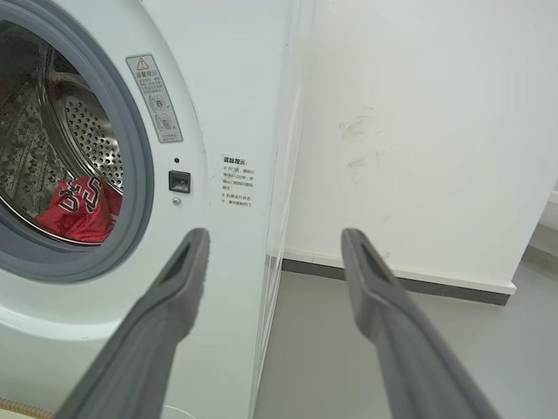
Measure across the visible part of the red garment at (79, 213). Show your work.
Real size ≈ 10.8 cm
Endpoints: (65, 237), (101, 179)
Size in the image = √((101 − 65)² + (237 − 179)²) = 68 px
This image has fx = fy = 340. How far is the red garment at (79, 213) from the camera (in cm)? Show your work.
Depth = focal length × real size ÷ size in the image = 340 × 10.8 ÷ 68 = 54.0 cm
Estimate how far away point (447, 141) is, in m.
0.842
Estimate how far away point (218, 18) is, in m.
0.265
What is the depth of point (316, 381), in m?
0.717
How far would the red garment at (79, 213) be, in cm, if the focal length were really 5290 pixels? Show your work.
Depth = focal length × real size ÷ size in the image = 5290 × 10.8 ÷ 68 = 840.2 cm
